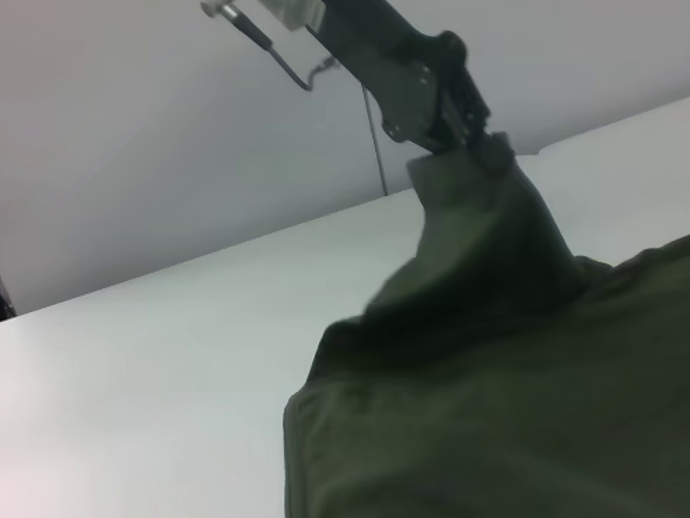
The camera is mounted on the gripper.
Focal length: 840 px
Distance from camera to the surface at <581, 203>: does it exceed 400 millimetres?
yes

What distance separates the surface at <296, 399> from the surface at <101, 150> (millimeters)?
400 millimetres

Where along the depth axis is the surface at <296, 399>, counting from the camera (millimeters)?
532 millimetres

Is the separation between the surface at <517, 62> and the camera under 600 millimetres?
no

